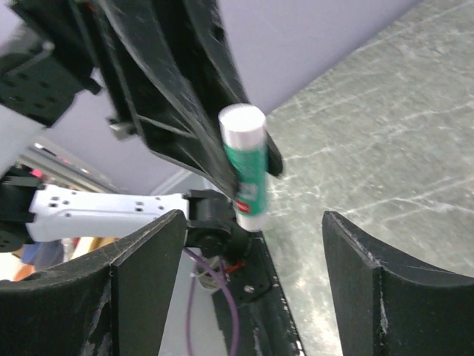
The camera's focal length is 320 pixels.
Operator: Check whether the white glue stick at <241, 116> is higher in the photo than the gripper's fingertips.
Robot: Yes.
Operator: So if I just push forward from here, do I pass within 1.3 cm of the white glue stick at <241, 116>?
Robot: No
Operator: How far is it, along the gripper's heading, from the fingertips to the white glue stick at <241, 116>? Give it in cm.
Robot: Something like 3.5 cm.
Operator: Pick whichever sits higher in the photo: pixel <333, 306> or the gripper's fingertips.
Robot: The gripper's fingertips are higher in the photo.
